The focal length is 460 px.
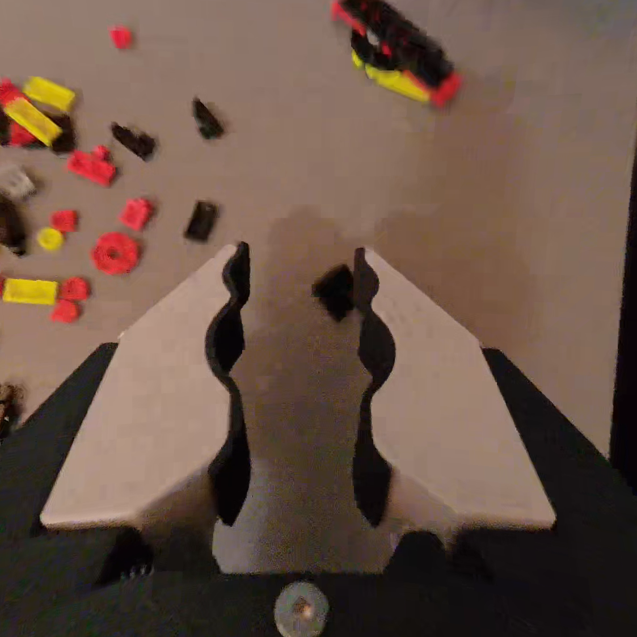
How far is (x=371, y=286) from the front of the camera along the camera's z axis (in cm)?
12.3

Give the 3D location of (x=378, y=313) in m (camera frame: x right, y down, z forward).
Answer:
(0.013, -0.002, 0.105)

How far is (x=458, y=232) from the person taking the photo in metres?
0.20

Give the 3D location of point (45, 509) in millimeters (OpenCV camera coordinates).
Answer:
(-38, 26, 65)

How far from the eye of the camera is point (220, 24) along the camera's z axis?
197 millimetres

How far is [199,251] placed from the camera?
0.18 metres

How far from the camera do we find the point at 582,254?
20.6 cm

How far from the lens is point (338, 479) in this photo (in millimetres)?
170

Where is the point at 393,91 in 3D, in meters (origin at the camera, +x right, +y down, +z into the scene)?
(0.034, -0.105, 0.206)

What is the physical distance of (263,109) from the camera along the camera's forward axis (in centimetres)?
19.3

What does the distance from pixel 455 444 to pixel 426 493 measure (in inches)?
0.43

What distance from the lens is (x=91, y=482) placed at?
0.223ft

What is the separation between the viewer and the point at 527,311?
196 mm

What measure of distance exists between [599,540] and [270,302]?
0.435 feet

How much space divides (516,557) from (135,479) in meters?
0.05
